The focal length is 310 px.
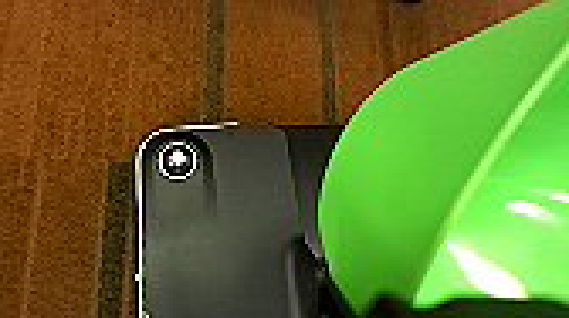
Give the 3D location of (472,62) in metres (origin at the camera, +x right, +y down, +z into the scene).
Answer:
(0.059, -0.030, 0.096)

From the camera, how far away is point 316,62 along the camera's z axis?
2.905 ft

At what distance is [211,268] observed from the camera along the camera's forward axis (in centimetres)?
42.6

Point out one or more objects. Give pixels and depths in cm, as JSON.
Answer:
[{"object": "lime-green bowl", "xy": [448, 170], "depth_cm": 8.2}]

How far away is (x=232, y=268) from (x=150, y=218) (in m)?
0.13

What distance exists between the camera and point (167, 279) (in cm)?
40.9

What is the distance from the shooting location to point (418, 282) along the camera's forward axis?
0.271 ft

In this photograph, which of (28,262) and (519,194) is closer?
(519,194)

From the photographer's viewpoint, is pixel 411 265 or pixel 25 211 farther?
pixel 25 211

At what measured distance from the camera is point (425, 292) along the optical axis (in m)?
0.16

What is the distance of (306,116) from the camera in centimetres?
85.6

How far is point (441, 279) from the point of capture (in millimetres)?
159

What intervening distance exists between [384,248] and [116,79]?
2.542 feet

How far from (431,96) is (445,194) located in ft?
0.12

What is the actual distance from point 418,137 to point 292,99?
2.529ft

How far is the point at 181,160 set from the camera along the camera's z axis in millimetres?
444

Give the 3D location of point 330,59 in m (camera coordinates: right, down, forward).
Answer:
(0.135, -0.294, 0.903)
